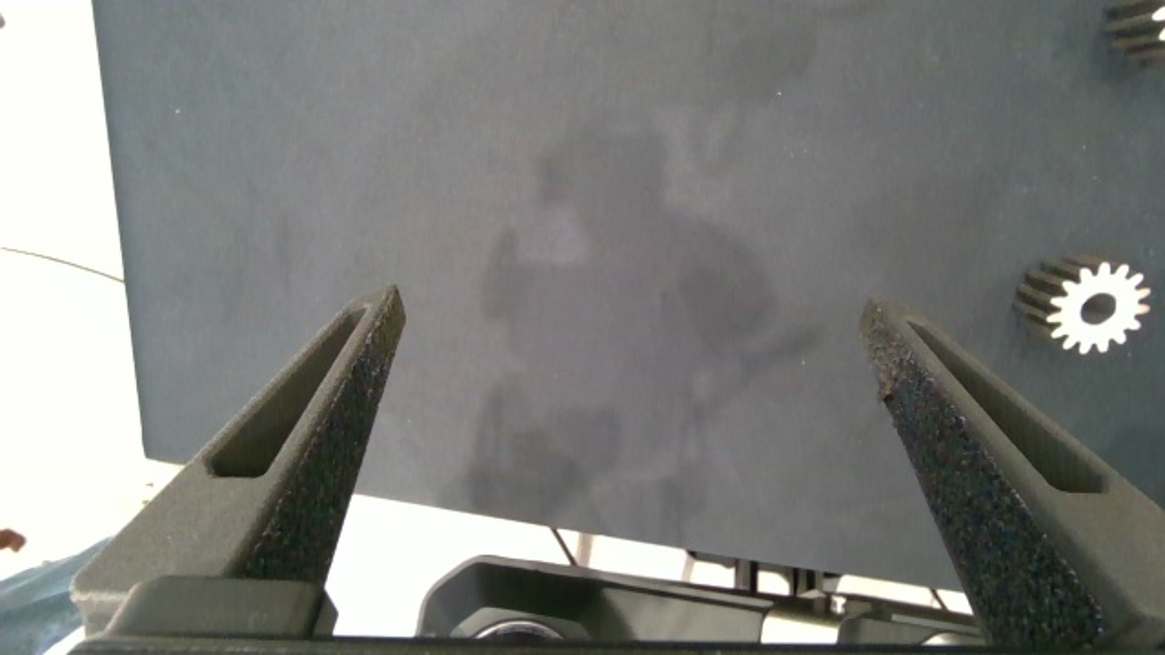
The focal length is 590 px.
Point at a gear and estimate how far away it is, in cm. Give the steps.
Pixel: (1082, 293)
Edges: (1073, 346), (1093, 257)
Span in pixels = sqrt((1093 - 1073)^2 + (346 - 257)^2) = 91 px
True span: about 4.1 cm
Distance from the camera = focal length * true span / span in pixels = 590 * 4.1 / 91 = 26.6 cm
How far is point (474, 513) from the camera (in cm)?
34.8
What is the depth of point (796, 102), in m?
0.271
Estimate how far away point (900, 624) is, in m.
0.415
